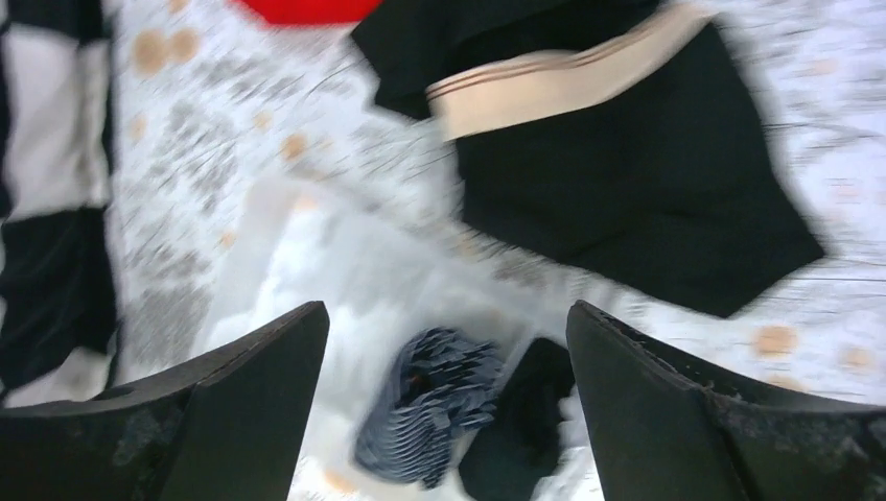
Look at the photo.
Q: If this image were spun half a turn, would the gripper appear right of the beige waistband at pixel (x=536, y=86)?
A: yes
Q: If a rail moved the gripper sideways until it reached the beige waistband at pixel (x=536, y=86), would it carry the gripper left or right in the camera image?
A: right
